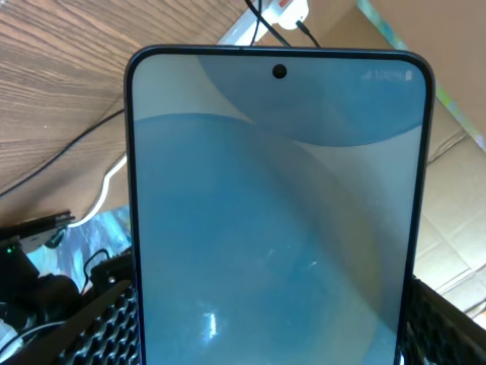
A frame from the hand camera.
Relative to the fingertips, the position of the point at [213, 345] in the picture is lower.
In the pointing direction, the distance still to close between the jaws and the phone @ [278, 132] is 0.6 cm.
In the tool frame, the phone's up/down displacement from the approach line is 4.8 cm up.
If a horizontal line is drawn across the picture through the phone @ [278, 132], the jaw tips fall below it.
